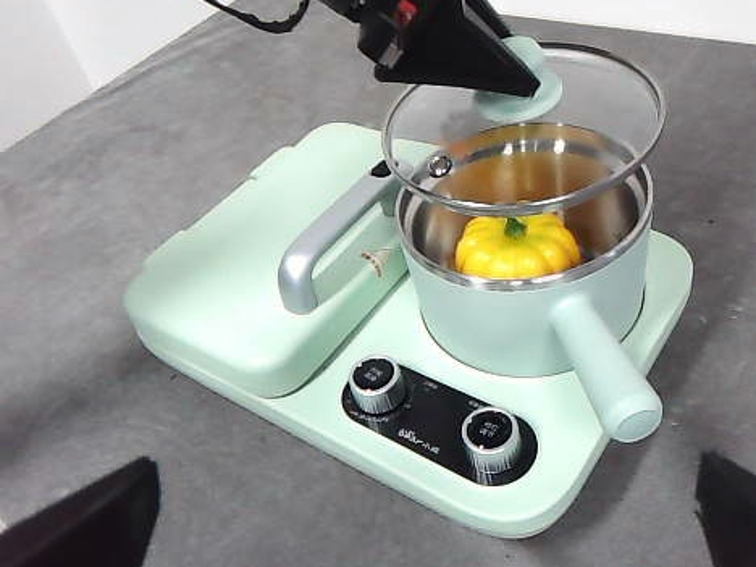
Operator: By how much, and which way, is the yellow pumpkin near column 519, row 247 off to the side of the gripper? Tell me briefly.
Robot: Close to 6.0 cm right.
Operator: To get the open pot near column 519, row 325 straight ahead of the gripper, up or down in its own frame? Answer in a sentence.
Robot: The gripper should go down.
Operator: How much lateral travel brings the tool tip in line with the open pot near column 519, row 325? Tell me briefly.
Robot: Roughly 5.4 cm right.
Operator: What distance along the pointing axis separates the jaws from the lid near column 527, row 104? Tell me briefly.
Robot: Close to 34.9 cm.
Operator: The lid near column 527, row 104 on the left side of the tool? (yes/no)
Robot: No
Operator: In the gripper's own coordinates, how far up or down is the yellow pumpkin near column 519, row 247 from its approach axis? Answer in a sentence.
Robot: The gripper should go 6.3 cm down.
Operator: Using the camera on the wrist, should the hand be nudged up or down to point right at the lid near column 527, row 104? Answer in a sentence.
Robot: Go up.
